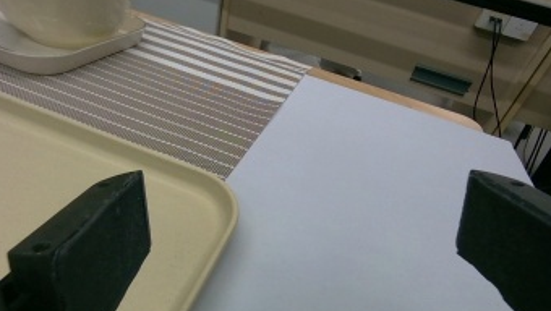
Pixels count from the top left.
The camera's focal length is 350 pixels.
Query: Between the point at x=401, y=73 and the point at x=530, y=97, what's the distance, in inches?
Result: about 18.2 in
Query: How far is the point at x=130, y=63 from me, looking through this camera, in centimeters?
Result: about 32.7 cm
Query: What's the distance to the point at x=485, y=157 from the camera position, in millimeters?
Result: about 328 mm
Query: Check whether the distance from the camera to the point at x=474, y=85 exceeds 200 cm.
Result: no
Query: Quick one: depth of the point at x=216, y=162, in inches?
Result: about 9.2 in
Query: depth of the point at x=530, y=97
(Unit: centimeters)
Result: about 127.7 cm
